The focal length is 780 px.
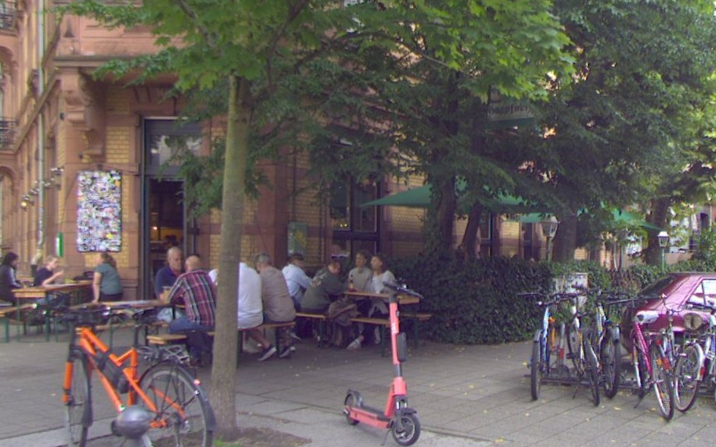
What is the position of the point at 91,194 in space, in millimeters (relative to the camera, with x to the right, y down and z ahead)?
(-4746, -486, 14545)

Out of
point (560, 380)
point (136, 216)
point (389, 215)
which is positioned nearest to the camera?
point (560, 380)

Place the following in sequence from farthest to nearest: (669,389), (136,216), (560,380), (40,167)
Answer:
(40,167) → (136,216) → (560,380) → (669,389)

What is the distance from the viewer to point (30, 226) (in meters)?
21.1

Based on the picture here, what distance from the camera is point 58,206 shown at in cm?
1560

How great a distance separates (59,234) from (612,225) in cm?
1151

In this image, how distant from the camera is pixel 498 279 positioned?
41.0 feet

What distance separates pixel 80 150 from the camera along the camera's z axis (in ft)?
48.0

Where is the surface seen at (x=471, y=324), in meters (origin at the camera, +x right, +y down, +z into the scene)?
(1.80, 1.52, 12.00)

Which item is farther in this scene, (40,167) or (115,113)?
(40,167)

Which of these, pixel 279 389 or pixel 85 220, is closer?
pixel 279 389

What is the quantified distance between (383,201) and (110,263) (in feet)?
16.8

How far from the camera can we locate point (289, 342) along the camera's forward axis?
10.3 m

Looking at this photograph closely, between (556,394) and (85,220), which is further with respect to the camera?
(85,220)

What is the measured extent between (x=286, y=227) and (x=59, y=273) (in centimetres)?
385

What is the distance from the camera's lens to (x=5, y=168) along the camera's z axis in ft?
89.9

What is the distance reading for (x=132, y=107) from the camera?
14.5 meters

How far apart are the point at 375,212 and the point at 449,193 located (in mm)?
4738

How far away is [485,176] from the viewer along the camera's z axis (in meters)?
9.97

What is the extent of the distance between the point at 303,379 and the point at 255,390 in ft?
2.19

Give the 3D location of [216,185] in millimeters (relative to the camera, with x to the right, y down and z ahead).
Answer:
(-1841, -463, 10503)

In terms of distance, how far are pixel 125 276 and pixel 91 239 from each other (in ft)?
2.89

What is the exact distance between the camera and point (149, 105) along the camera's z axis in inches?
571
